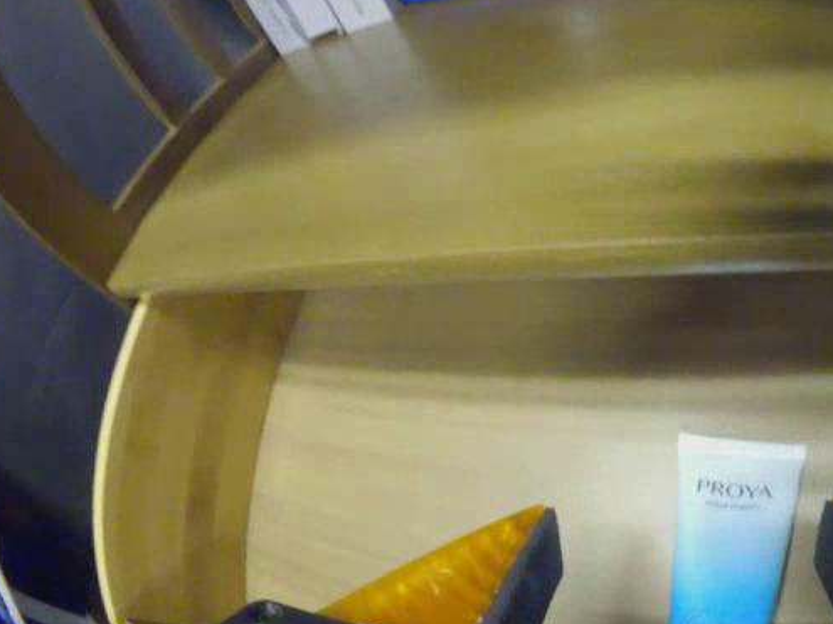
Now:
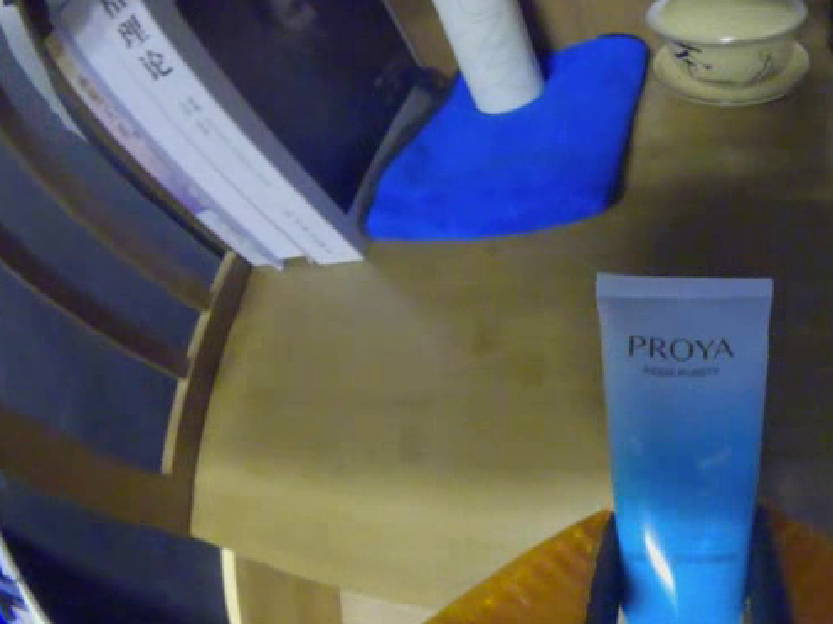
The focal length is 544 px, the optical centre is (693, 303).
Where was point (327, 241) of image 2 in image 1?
[365, 1]
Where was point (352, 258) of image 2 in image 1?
[383, 18]
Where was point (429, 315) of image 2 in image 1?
[448, 27]
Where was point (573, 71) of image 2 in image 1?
out of view
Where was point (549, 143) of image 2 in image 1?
out of view
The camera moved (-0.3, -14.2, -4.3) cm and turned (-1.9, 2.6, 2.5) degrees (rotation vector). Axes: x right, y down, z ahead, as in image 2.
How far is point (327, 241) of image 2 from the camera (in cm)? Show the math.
In image 1: (365, 1)
Lens distortion: too large to triangulate
Depth by eye ≈ 22.8 cm
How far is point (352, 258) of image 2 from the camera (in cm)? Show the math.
In image 1: (383, 18)
Lens distortion: too large to triangulate
Depth by eye ≈ 23.9 cm
